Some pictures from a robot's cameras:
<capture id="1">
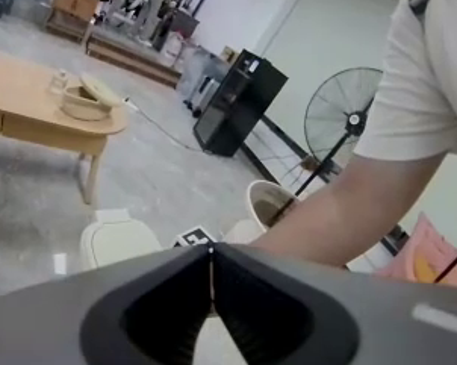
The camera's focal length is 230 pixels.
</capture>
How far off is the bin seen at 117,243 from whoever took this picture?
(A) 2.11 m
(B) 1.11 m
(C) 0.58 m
C
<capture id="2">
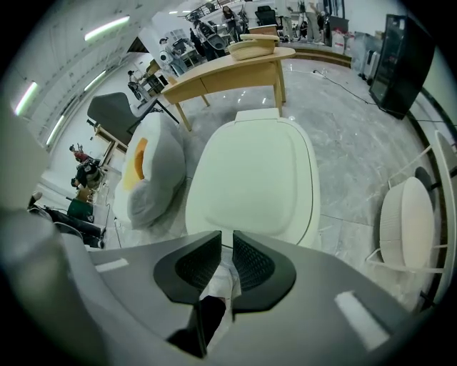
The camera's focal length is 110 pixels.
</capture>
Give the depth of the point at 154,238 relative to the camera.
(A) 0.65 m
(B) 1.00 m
A
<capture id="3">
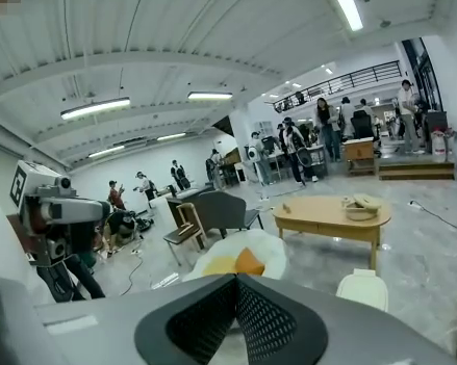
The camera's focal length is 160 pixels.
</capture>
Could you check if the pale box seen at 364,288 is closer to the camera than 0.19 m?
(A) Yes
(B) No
B
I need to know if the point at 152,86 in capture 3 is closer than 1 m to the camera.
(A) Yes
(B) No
B
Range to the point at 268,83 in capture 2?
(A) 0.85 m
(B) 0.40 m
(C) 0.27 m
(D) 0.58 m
B
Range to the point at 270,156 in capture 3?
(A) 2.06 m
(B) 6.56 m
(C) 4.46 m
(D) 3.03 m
C
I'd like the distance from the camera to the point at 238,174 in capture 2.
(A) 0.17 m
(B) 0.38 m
A
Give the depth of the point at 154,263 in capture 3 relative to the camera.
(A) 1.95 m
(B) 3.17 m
A
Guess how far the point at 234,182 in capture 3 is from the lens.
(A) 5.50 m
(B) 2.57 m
A
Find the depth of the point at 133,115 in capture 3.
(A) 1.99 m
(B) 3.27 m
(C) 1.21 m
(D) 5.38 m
B
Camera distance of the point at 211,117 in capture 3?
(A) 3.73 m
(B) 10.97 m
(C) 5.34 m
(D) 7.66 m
C
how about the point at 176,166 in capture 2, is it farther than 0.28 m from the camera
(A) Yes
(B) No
A
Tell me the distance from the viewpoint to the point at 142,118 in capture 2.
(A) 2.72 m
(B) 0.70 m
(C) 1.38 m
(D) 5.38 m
B
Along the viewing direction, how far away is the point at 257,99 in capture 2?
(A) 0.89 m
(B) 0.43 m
A
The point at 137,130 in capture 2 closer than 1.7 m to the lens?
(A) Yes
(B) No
A
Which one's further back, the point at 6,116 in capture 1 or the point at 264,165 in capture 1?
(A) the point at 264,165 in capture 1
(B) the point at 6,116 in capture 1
A
